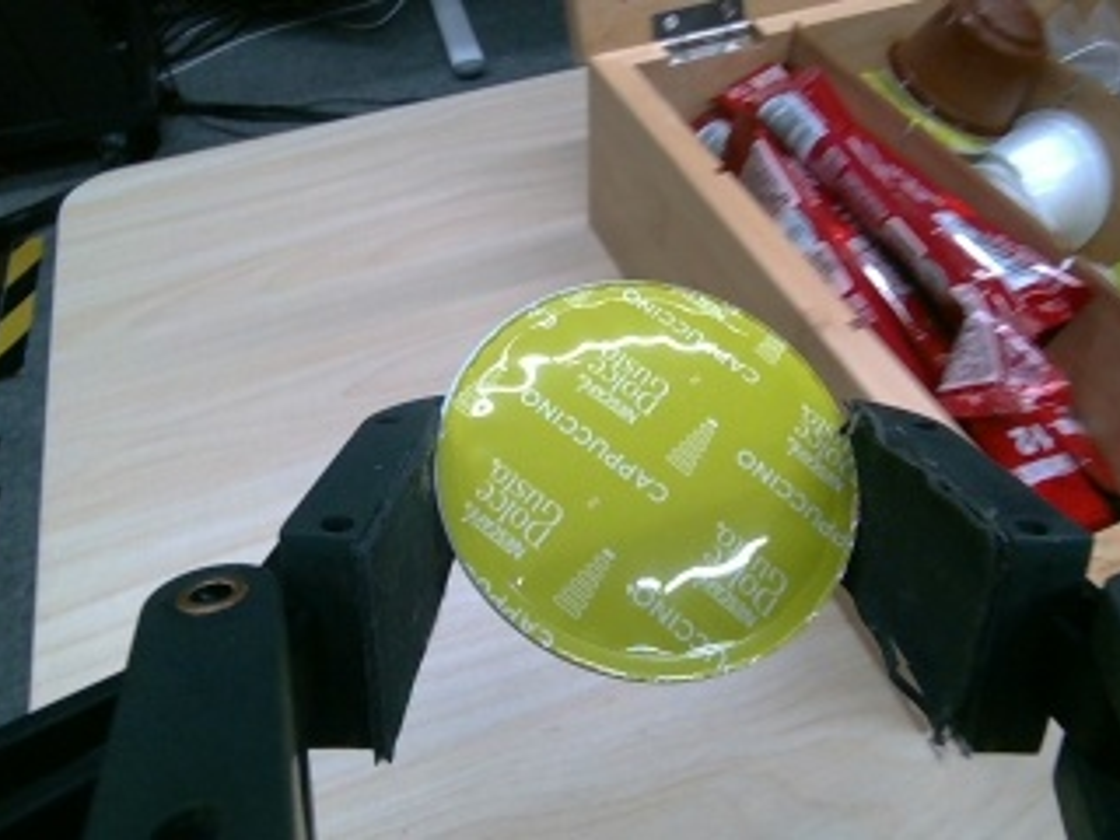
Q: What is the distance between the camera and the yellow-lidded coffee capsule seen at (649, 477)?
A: Around 0.08 m.
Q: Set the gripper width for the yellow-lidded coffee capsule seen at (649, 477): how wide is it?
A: Around 0.05 m.
